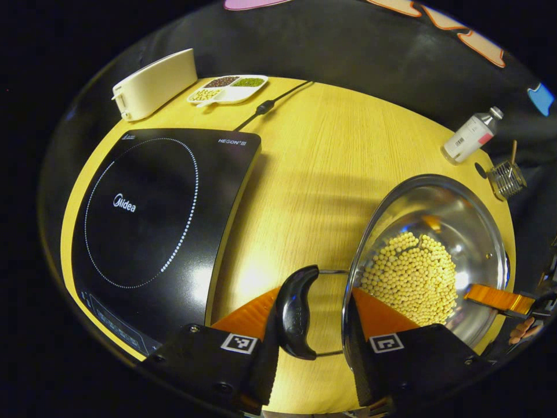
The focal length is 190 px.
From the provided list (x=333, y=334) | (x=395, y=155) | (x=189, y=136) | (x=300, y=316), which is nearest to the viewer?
(x=300, y=316)

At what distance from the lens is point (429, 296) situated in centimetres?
15.4

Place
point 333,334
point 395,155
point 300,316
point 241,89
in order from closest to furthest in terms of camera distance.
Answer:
point 300,316 → point 333,334 → point 395,155 → point 241,89

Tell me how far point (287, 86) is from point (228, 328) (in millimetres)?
448

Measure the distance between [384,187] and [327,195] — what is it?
0.09 m

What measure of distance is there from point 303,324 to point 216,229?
114 millimetres

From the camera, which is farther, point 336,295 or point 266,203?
point 266,203

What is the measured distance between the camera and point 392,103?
1.043 ft

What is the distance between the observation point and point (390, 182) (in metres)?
0.23

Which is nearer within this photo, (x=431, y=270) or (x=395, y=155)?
(x=431, y=270)

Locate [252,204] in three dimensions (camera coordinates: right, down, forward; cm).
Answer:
(-3.1, -0.7, 21.7)

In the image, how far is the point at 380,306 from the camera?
0.301 ft

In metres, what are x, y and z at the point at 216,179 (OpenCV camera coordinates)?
(-0.063, -0.033, 0.179)

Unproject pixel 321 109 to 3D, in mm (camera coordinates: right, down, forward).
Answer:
(70, -210, 290)

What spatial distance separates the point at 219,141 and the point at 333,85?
34.7cm

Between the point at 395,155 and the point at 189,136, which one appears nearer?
the point at 189,136

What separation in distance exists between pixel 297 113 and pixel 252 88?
0.12 metres

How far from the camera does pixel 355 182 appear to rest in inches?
9.01

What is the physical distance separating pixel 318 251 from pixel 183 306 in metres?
0.16

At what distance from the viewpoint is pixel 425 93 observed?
24.8 cm

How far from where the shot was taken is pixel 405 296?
0.16 m

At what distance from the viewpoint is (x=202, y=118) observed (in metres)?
0.28

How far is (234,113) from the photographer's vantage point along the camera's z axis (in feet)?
0.92
